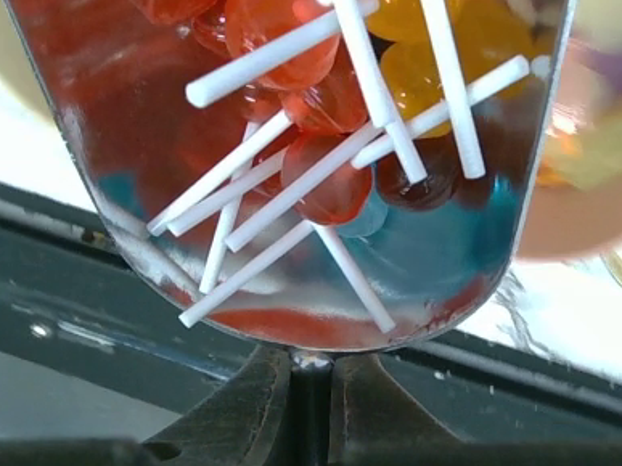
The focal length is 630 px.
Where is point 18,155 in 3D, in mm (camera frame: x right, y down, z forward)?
(-131, -35, 290)

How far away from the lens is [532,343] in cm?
26.6

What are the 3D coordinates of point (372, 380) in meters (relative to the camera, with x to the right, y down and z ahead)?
(0.010, 0.024, 0.103)

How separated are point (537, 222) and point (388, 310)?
105 mm

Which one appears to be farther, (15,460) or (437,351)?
(437,351)

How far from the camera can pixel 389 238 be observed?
96 mm

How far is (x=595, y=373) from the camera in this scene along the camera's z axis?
0.266m

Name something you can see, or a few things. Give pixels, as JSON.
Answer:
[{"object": "clear lid", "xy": [134, 164]}]

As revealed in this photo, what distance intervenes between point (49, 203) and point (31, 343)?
0.437ft

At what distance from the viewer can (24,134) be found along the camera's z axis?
0.916 ft

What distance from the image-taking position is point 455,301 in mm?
94

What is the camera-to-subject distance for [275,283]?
0.333ft

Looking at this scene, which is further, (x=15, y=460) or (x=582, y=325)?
(x=582, y=325)

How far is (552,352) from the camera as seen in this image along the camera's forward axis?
266 millimetres

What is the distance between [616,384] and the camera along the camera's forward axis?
0.879ft

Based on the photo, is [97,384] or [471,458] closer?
[471,458]

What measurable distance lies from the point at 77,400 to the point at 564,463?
0.461 metres

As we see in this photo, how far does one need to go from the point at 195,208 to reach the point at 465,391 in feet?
0.798
